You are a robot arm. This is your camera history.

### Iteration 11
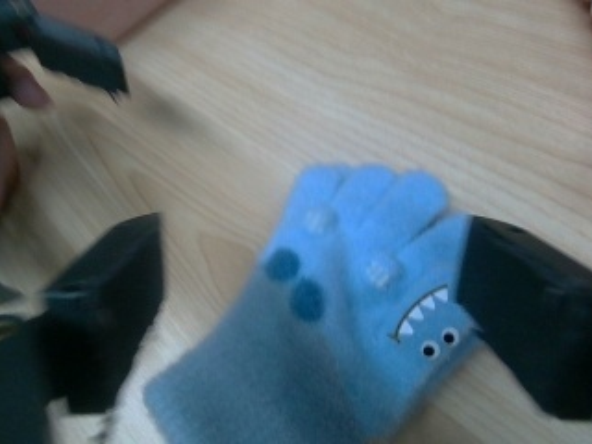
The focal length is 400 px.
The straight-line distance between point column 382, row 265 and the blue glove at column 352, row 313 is 0.020 m.
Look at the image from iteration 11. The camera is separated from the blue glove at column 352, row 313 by 0.143 m.
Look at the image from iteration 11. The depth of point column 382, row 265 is 0.147 m.

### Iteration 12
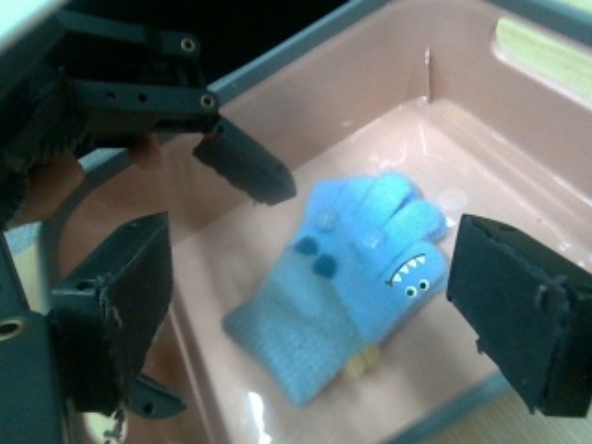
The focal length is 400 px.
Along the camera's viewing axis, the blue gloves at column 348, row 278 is 0.210 m out.

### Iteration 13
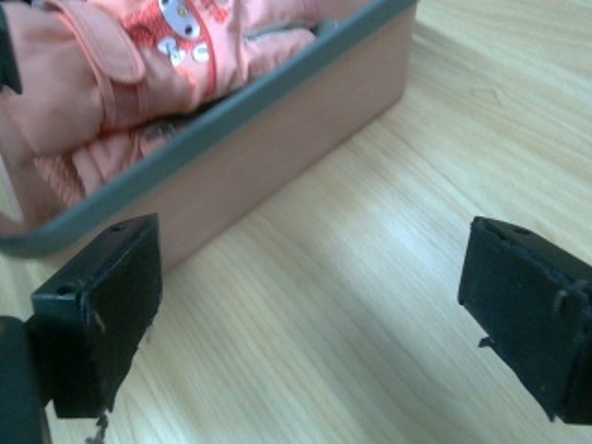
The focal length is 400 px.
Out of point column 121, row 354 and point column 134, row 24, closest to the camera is point column 121, row 354.
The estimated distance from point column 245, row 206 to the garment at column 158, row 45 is 0.100 m.
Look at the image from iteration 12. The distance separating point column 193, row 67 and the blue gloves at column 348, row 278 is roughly 0.125 m.
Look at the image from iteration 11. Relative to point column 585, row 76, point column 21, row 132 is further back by 0.048 m.
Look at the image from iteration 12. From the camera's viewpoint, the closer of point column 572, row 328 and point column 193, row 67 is point column 572, row 328.
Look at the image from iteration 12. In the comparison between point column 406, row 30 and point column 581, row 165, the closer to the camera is point column 581, row 165.
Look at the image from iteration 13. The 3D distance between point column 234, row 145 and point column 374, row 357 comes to 0.125 m.
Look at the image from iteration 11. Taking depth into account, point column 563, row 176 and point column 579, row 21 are 0.094 m apart.
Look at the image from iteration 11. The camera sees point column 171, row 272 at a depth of 0.176 m.
